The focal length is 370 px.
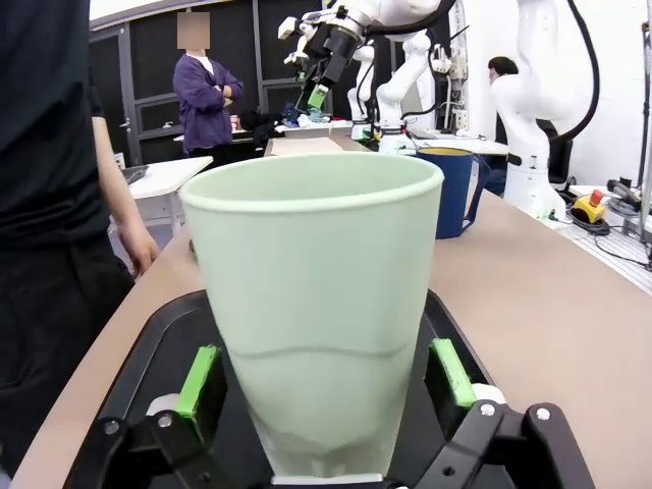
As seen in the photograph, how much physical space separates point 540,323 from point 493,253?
0.524 feet

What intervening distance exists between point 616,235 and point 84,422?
1197 millimetres

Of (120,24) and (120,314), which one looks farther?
(120,24)

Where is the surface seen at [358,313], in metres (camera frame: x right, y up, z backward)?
(0.009, -0.017, -0.100)

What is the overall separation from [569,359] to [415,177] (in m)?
0.230

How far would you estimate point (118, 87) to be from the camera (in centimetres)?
370.5

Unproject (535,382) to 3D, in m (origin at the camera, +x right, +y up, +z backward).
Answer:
(0.154, -0.097, -0.228)

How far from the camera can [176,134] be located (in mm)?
4196

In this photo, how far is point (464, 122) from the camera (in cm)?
393.3

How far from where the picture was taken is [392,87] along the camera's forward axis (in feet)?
5.661

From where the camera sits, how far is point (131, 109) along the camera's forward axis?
387.2cm

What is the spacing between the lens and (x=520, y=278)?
37.3cm

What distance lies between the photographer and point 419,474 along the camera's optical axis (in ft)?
0.567

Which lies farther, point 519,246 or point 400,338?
point 519,246

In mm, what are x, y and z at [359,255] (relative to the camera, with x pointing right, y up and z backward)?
(8, -1, -91)

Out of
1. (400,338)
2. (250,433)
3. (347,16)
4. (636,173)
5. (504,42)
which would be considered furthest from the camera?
(504,42)

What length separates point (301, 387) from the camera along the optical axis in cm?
11.3

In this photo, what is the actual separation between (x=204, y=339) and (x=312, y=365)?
0.223m

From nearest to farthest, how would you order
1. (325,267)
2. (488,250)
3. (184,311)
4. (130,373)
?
(325,267) → (130,373) → (184,311) → (488,250)

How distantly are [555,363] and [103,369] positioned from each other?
0.374 m

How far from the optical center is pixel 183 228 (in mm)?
591

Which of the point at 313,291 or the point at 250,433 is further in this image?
the point at 250,433

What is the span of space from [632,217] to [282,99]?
4.245m
